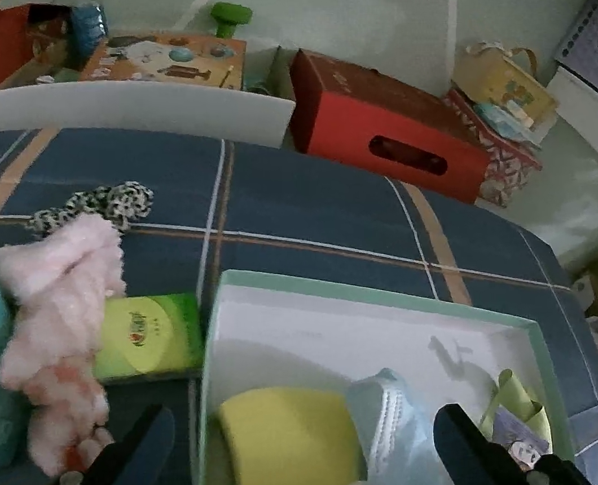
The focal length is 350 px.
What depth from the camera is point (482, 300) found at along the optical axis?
317 mm

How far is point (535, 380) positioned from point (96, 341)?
347 millimetres

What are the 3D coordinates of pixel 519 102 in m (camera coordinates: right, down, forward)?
(0.477, -0.339, 0.616)

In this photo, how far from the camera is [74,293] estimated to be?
0.129m

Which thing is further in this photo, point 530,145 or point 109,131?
point 530,145

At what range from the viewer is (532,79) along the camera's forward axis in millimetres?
567

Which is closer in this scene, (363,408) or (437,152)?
(363,408)

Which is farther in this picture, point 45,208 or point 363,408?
point 45,208

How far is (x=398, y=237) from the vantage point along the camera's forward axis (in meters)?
0.339

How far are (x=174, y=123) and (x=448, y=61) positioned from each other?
0.611 m

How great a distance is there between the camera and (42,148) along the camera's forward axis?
0.925ft

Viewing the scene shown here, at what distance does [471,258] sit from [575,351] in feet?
0.623

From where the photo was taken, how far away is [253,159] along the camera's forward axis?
1.167 ft

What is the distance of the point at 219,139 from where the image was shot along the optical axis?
36.8 cm

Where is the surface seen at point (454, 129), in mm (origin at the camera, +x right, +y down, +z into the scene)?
(277, -217, 566)

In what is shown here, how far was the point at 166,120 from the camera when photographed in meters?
0.378

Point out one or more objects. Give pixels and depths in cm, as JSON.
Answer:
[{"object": "green tissue pack", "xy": [144, 337], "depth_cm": 16.9}, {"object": "red box", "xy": [382, 134], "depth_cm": 49.6}, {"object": "yellow cloth", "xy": [291, 478], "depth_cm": 13.0}, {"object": "blue face mask", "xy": [392, 450], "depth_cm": 14.2}, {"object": "purple wipes packet", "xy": [523, 443], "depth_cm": 17.6}, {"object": "leopard-print scrunchie", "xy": [99, 205], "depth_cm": 21.7}]

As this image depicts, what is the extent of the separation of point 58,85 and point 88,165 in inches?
6.11
